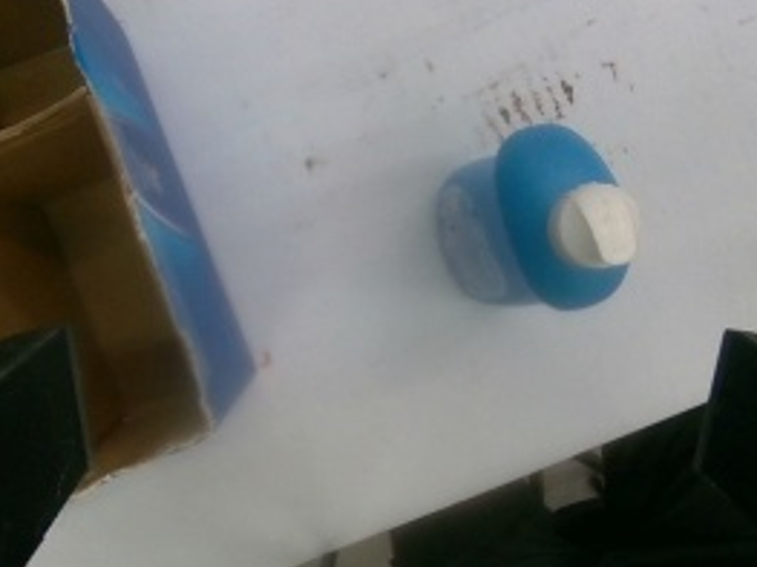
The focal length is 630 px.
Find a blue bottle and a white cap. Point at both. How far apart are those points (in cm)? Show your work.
Blue bottle: at (536, 214), depth ~ 25.5 cm
White cap: at (594, 225), depth ~ 23.2 cm
Difference across the image ~ 1.6 cm
Depth difference = 25.5 - 23.2 = 2.3 cm
Total distance = sqrt(difference across the image**2 + depth difference**2) = sqrt(1.6**2 + 2.3**2) = 2.8 cm
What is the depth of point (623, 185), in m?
0.42
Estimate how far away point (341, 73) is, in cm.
41.6
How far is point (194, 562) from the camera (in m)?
0.44
